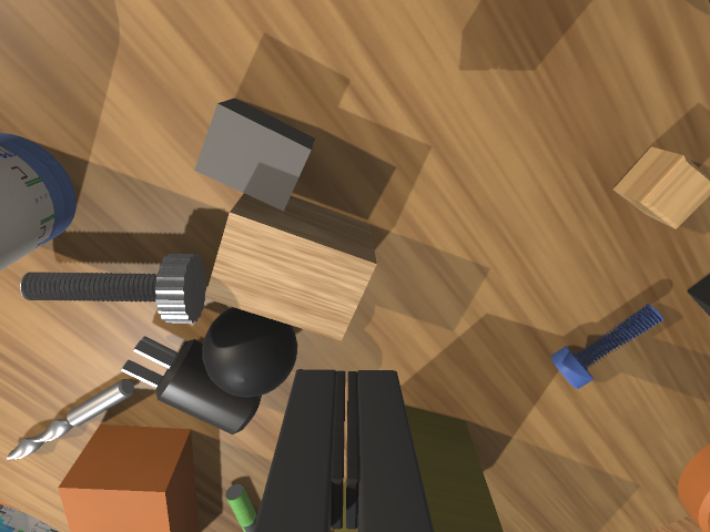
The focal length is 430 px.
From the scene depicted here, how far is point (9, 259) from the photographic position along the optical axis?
0.145 meters

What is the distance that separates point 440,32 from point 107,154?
13.5cm

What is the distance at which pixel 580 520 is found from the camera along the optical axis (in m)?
0.273

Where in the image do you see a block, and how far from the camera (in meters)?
(293, 264), 0.146 meters

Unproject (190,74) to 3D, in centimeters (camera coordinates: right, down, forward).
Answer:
(-6.0, -7.0, 15.6)

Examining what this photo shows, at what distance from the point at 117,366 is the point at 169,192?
0.319ft

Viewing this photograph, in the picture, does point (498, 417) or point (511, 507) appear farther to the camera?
point (511, 507)

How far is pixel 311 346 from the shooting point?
20.9 centimetres

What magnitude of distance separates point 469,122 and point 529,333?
0.351 feet

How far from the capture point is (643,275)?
0.197 meters

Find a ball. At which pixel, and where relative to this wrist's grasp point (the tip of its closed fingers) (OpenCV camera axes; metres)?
[249,353], offset (-0.039, 0.003, 0.059)

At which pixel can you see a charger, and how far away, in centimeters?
(191, 386), 18.2 centimeters

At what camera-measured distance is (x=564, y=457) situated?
24.8cm

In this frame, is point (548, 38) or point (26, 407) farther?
point (26, 407)

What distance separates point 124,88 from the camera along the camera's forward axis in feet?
0.515

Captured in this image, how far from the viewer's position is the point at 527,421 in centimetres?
23.5

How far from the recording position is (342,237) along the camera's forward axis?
0.156 m

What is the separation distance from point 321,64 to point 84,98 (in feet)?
0.290

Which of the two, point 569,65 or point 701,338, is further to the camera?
point 701,338

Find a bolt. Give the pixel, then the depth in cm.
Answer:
(171,287), 16.3 cm

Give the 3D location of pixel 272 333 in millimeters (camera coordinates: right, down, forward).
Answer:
(-33, 27, 171)

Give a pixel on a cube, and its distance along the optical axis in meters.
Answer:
(665, 186), 0.158 meters
